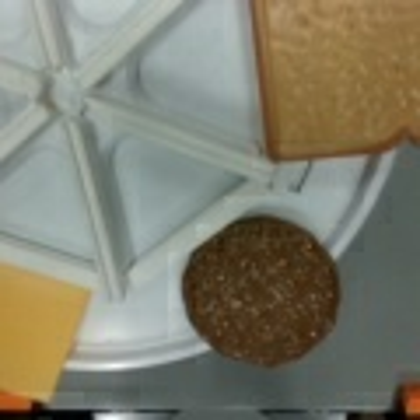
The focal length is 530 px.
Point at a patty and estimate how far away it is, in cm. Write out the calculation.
Location: (264, 292)
Edge pixels: (204, 339), (321, 245)
Size in pixels = √((321 - 204)² + (339 - 245)²) = 150 px
Physical size ≈ 7.2 cm
Distance from the camera = focal length · physical size / size in pixels = 530 · 7.2 / 150 = 25.4 cm
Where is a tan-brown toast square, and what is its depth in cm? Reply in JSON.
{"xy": [337, 75], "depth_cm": 20.2}
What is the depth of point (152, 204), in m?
0.24
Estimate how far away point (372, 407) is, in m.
0.34
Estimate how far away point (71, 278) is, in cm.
24.4
